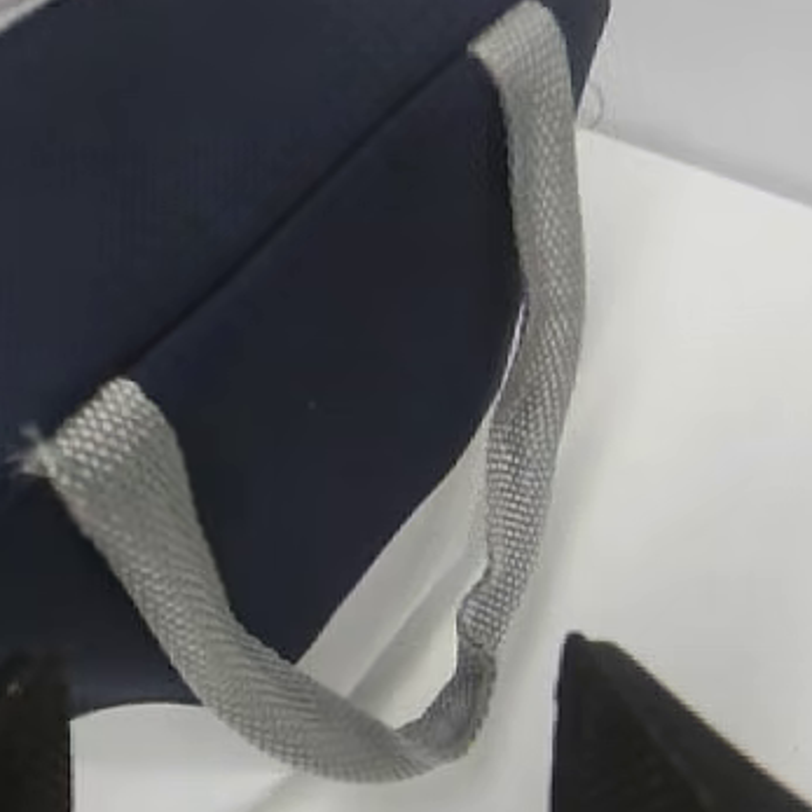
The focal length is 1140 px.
Prompt: Going 30 mm along the direction the fingers point: short of the bag located at 169,221 still?
1) Yes
2) No
Response: 1

Prompt: Along the direction of approach, how far does the grey strap handle located at 113,462 lie ahead of the tips?
1) 18 mm
2) 40 mm
3) 86 mm
4) 8 mm
Response: 2

Prompt: how far left or right do the fingers have to go to be in line with the bag located at 169,221
Response: 19 mm to the left

Prompt: what correction lines the end effector up with the grey strap handle located at 113,462? horizontal and vertical
1) 25 mm to the right; 14 mm up
2) 25 mm to the left; 14 mm up
Response: 2

